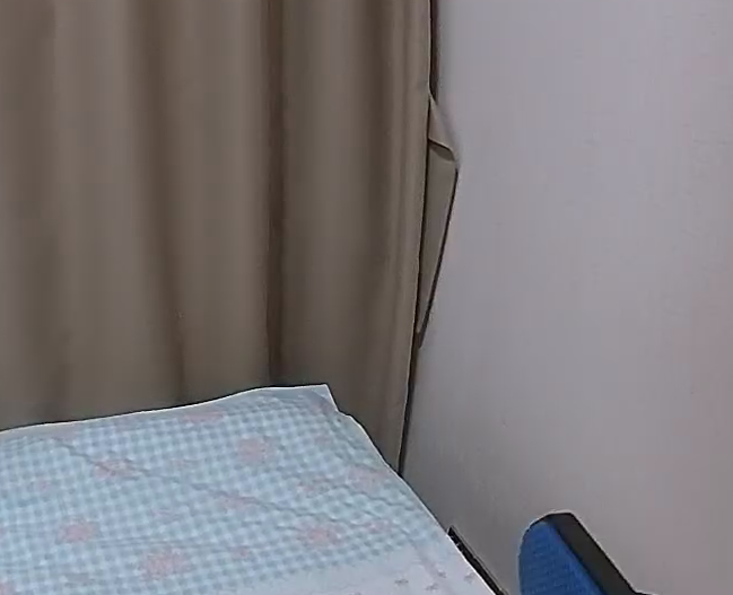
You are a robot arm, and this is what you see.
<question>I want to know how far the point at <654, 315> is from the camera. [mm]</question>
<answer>It's about 735 mm away.</answer>
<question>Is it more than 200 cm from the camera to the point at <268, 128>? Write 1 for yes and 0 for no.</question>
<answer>0</answer>
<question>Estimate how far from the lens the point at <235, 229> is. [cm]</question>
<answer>It's roughly 103.2 cm from the lens.</answer>
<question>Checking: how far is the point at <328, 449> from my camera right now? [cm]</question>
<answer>It's roughly 96.1 cm from the lens.</answer>
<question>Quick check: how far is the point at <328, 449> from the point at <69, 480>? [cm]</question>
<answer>Looks like 35.9 cm.</answer>
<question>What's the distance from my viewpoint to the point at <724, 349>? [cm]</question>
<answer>Estimated at 64.8 cm.</answer>
